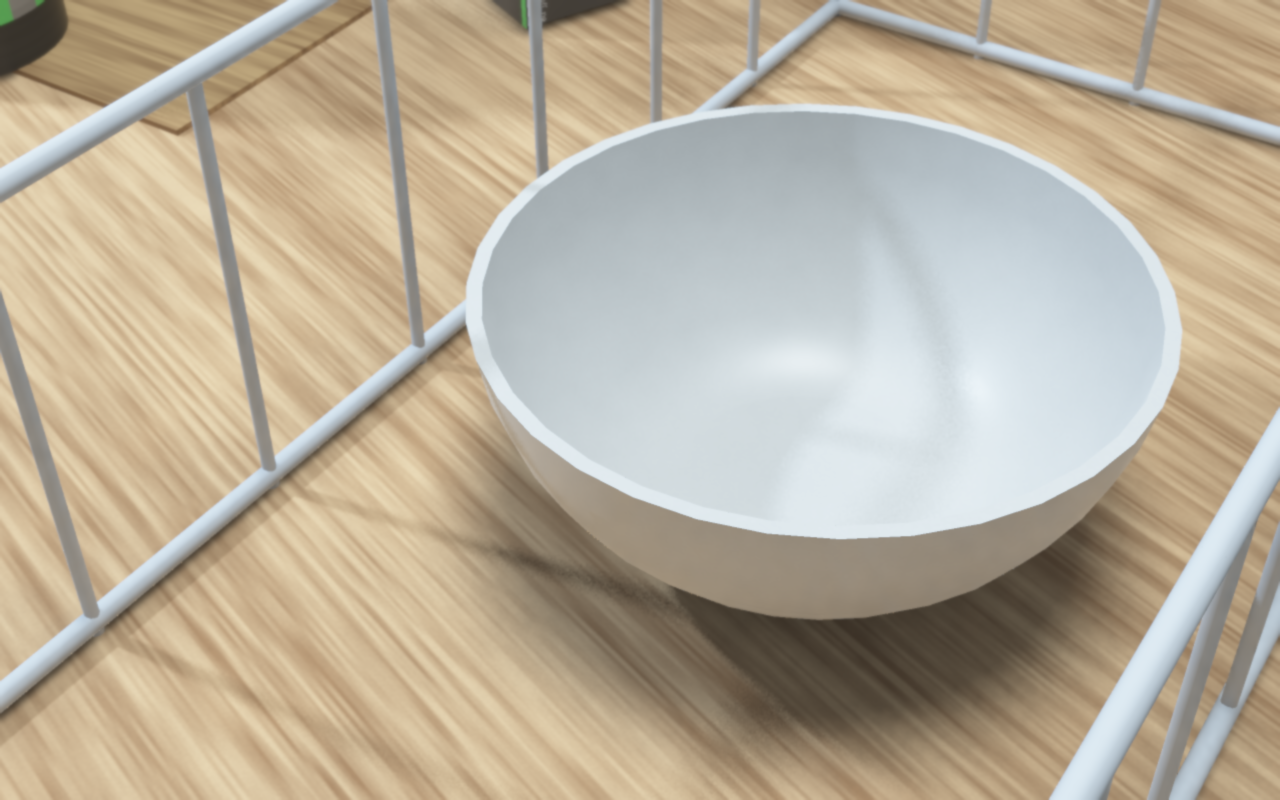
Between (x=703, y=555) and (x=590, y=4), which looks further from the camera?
(x=590, y=4)

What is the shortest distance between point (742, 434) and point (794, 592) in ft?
0.27

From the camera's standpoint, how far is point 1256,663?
324 millimetres

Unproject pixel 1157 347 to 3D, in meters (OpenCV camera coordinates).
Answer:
(0.097, -0.010, 0.323)

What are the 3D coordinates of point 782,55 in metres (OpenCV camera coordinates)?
(0.041, -0.100, 0.501)

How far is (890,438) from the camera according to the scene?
374mm

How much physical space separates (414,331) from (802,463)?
9.4 cm

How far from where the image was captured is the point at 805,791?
0.31 meters

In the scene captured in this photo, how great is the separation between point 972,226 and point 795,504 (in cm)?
7.5

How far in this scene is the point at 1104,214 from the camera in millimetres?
350

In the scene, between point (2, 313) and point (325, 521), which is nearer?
point (2, 313)

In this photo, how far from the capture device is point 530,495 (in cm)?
36.7

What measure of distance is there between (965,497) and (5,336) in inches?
7.46

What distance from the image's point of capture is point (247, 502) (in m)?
0.36

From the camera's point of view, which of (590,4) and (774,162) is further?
(590,4)

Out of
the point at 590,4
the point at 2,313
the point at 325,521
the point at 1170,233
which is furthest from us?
the point at 590,4

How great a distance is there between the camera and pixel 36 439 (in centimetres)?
30.4

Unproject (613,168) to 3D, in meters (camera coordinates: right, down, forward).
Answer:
(-0.006, -0.050, 0.373)

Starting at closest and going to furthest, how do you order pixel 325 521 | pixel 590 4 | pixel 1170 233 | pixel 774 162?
pixel 325 521 < pixel 774 162 < pixel 1170 233 < pixel 590 4

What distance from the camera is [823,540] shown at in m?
0.28

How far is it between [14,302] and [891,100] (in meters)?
0.24

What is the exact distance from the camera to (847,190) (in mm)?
388

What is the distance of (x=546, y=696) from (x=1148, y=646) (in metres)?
0.15
